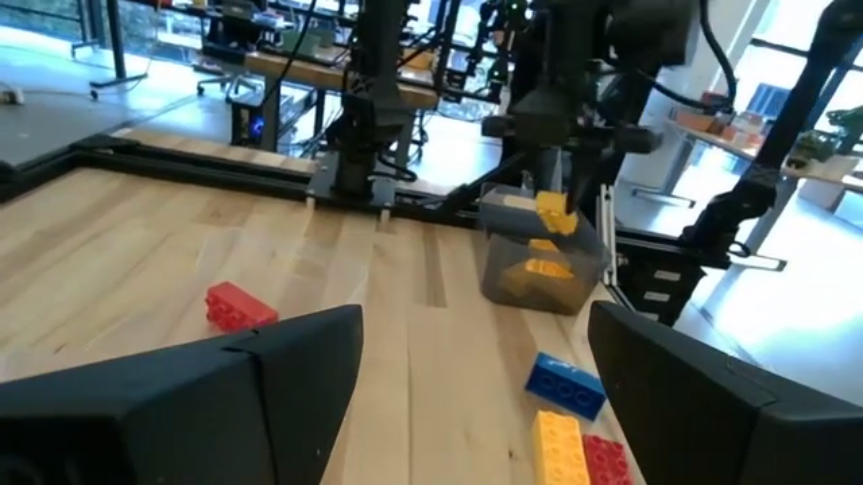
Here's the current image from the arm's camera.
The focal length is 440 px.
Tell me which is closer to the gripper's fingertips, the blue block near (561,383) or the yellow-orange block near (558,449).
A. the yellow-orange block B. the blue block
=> A.
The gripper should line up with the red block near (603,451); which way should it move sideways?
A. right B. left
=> A.
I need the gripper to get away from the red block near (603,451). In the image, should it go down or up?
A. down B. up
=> B.
